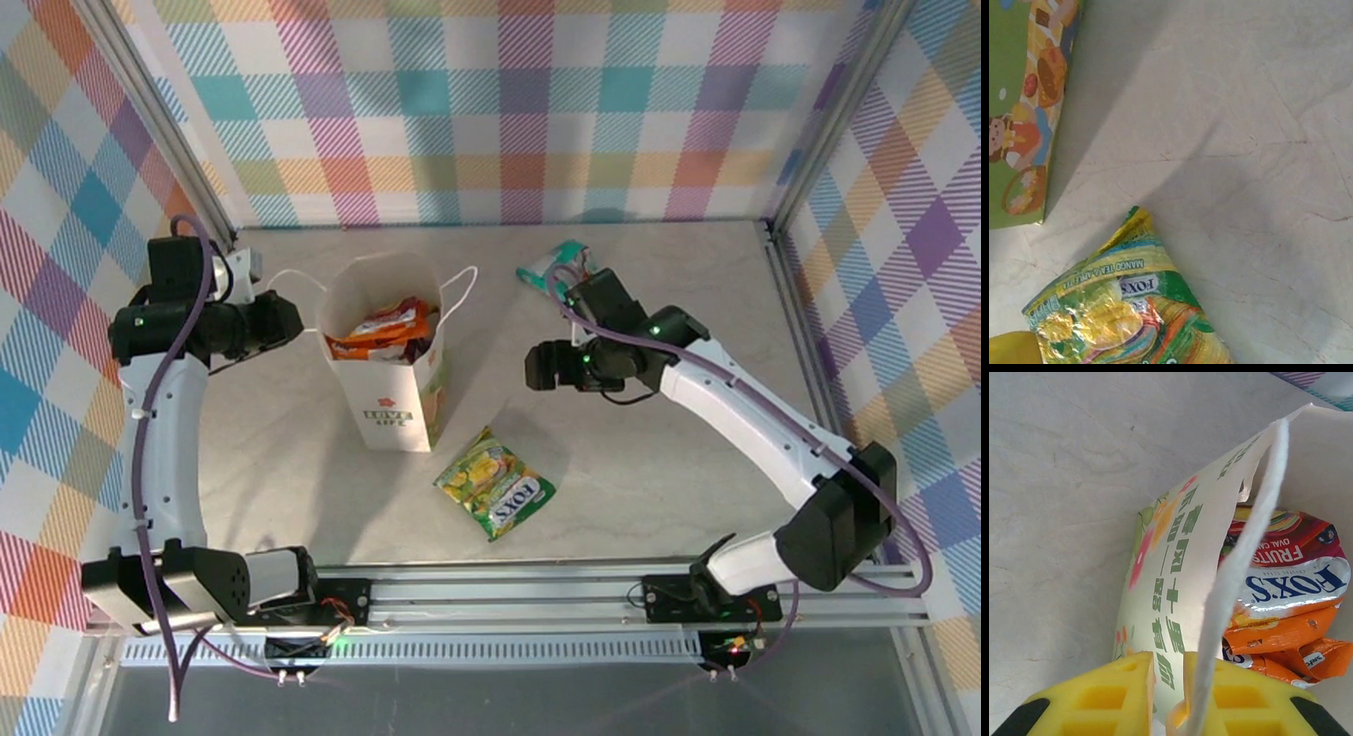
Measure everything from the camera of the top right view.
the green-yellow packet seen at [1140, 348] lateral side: Left
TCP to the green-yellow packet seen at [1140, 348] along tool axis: 13 cm
